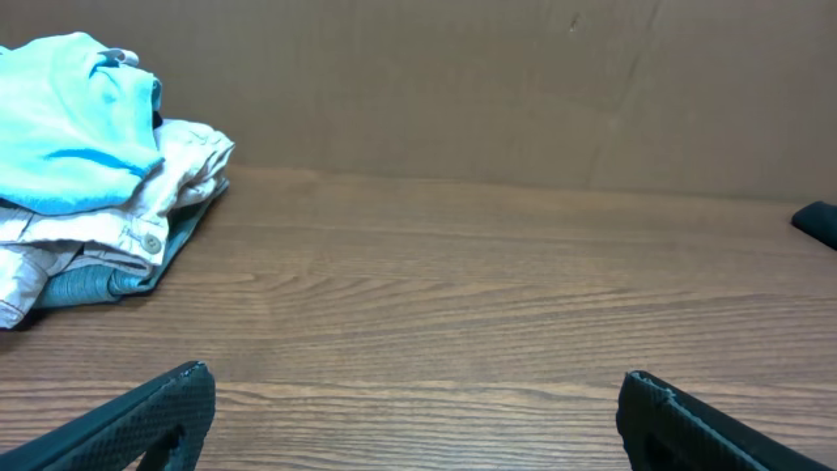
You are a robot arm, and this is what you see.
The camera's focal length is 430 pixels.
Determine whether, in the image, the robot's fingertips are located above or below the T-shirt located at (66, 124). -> Below
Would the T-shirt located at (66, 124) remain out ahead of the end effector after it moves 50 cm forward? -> No
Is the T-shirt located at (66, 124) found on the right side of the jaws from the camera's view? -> No
